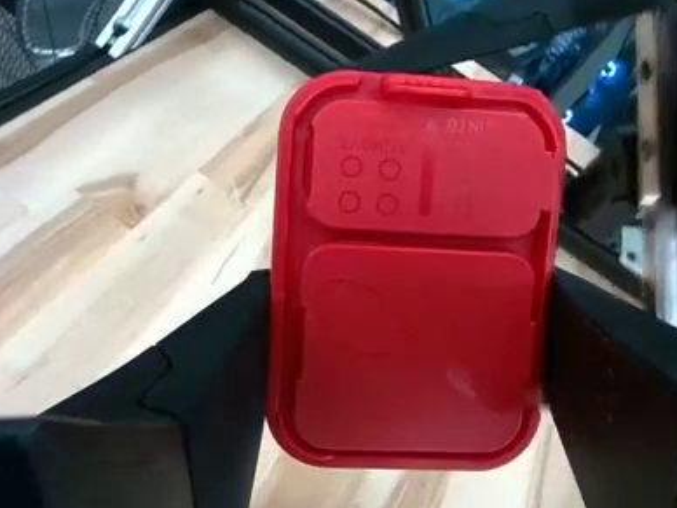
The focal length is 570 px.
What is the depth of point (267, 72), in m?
0.457
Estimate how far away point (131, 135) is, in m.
0.360
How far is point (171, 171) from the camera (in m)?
0.355
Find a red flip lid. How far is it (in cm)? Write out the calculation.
Position in the image: (423, 156)
Edges: (404, 466), (426, 77)
Apparent span = √((426 - 404)² + (466 - 77)²) = 390 px
Actual span ≈ 6.6 cm
Depth = focal length · actual span / apparent span = 570 · 6.6 / 390 = 9.6 cm
